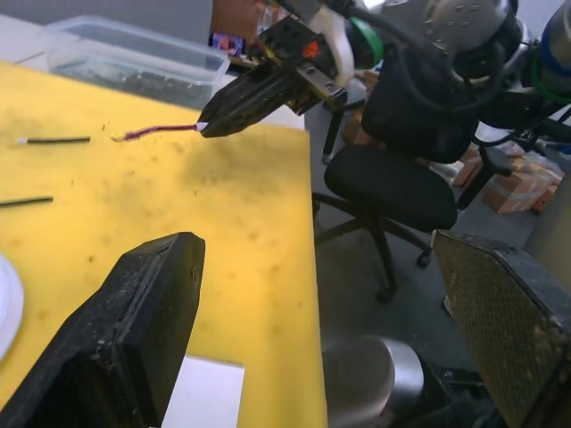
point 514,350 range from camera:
66 millimetres
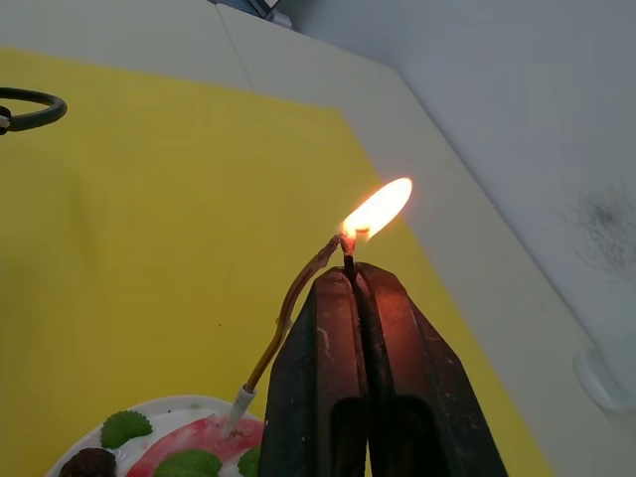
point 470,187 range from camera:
616 millimetres
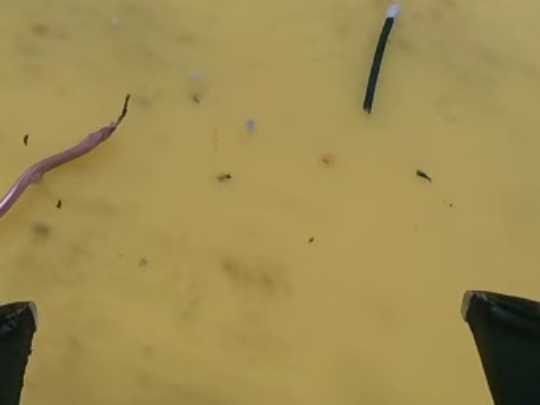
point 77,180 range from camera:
175 millimetres
